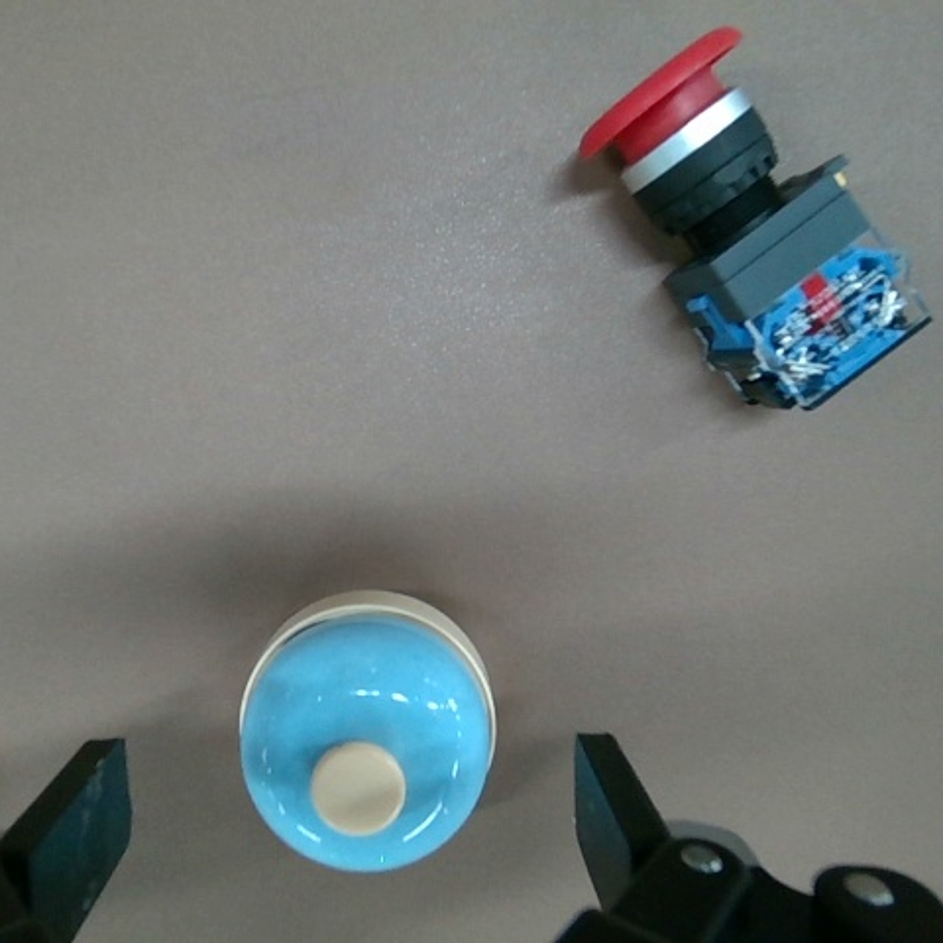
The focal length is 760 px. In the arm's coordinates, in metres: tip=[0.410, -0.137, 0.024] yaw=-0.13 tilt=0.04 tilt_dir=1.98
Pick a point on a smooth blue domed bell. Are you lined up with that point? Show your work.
Smooth blue domed bell: at (368, 753)
Going straight down, the gripper lands at: (350, 751)
Error right in the picture ≈ 0.004 m
Error up in the picture ≈ 0.003 m
Picture right, in the arm's axes = (cos(yaw), sin(yaw)) = (cos(-0.13), sin(-0.13)) = (0.992, -0.130)
Picture up, in the arm's axes = (-sin(yaw), cos(yaw)) = (0.130, 0.992)
Move = error right × picture right + error up × picture up = 0.004 × (0.992, -0.130) + 0.003 × (0.130, 0.992) = (0.004, 0.002) m
Goal = tip + move = (0.410, -0.137) + (0.004, 0.002) = (0.414, -0.135) m
Distance to move = √(0.004² + 0.002²) = 0.004 m
Lined up (within 0.02 m)? 0.004 < 0.02, so yes
